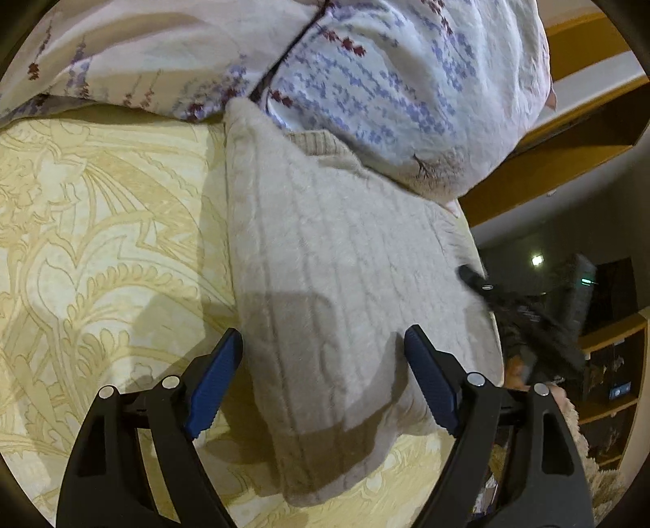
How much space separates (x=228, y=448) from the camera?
9.7 cm

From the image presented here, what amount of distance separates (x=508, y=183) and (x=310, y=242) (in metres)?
1.734

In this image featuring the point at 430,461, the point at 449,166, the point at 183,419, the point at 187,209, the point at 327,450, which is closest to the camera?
the point at 183,419

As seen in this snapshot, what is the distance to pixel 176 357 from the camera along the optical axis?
0.323 feet

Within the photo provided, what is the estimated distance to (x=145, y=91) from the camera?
95 mm

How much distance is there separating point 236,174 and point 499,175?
1.763 m

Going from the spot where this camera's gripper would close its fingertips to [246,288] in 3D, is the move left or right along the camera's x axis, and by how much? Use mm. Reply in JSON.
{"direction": "left", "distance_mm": 34}

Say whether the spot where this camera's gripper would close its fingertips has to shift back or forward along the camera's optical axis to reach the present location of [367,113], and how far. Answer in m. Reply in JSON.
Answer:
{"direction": "forward", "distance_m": 0.044}

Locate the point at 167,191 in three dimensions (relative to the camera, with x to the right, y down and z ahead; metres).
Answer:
(-0.090, -0.042, 0.120)

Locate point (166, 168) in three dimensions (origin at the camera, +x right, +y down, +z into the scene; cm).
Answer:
(-9.7, -5.9, 12.4)

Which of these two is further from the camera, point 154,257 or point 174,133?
point 174,133

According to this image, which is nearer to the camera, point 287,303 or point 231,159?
point 287,303

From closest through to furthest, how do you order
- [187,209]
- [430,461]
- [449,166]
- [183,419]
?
[183,419], [187,209], [430,461], [449,166]

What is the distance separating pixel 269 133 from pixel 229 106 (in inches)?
1.85

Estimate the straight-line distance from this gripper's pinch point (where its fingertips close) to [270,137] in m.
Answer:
0.113

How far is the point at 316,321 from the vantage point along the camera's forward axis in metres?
0.104

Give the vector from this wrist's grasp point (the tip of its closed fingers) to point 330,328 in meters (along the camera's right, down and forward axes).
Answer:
(0.003, -0.008, -0.026)

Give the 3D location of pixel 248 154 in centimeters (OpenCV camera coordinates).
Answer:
(-4.1, -6.0, 12.4)

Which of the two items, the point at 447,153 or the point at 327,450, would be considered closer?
the point at 327,450

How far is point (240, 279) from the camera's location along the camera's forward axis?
0.110 m

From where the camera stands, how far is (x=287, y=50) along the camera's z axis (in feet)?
0.459

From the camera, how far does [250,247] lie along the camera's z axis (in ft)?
0.367

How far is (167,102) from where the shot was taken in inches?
4.58

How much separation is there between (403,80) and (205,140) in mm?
160

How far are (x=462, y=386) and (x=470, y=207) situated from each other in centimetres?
175.8

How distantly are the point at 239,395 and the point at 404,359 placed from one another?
89mm

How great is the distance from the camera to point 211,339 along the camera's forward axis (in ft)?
0.375
